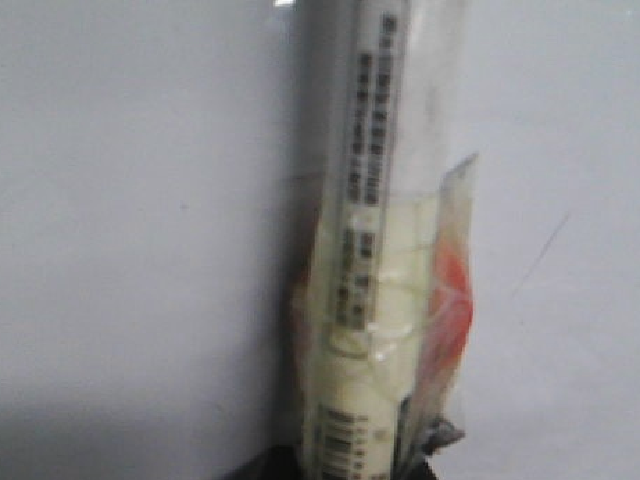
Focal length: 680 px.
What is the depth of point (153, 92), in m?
0.093
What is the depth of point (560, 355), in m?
0.127
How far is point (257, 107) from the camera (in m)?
0.097
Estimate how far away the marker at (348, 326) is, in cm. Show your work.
True size: about 1.6 cm
Edge pixels: (308, 322), (423, 335)
Size in pixels = sqrt((423 - 308)^2 + (335 - 322)^2) = 116 px
Distance from the camera = focal length * true size / size in pixels = 680 * 1.6 / 116 = 9.4 cm
